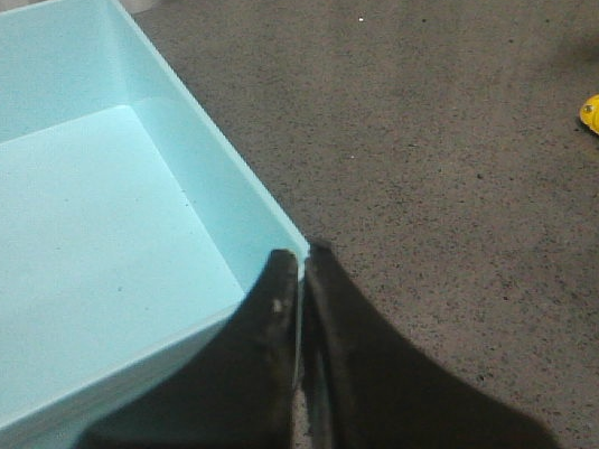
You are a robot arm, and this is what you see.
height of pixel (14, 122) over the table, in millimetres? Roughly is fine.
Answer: Its height is 24 mm.
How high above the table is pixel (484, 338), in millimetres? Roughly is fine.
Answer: Its height is 0 mm.
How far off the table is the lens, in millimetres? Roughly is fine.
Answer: The camera is at 274 mm.
